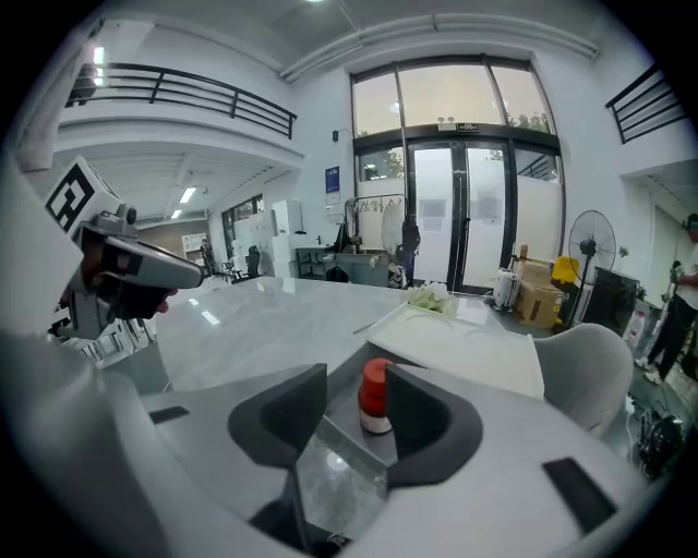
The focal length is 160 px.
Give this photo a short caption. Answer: Gripper at work in a bright, high-ceilinged room
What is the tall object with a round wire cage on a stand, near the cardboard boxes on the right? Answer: A standing fan
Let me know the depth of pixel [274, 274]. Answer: About 3.41 m.
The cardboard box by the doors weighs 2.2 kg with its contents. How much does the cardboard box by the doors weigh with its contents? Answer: The cardboard box by the doors weighs 2.2 kg with its contents.
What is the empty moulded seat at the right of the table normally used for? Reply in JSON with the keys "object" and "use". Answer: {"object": "chair", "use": "sitting on"}
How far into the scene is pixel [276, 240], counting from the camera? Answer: The camera is 3.03 m from pixel [276, 240].
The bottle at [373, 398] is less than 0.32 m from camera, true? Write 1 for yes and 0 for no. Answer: 1
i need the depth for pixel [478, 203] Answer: The depth is 2.02 m.
